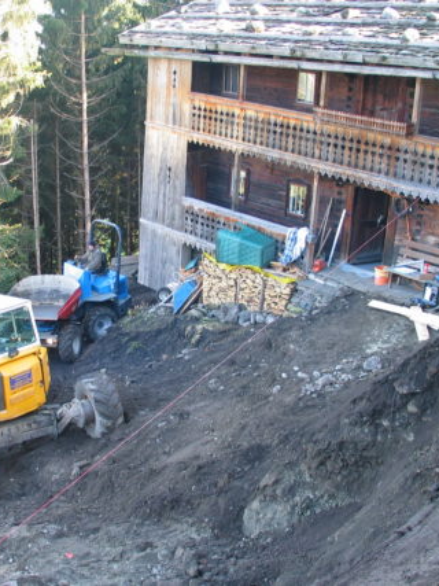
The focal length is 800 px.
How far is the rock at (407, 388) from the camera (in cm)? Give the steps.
Endpoints: (393, 385), (420, 390)
Actual size ≈ 36.3 cm
Apparent size = √((420 − 393)² + (390 − 385)²) = 27 px
Distance from the camera = focal length × actual size / apparent size = 800 × 36.3 / 27 = 1075.6 cm
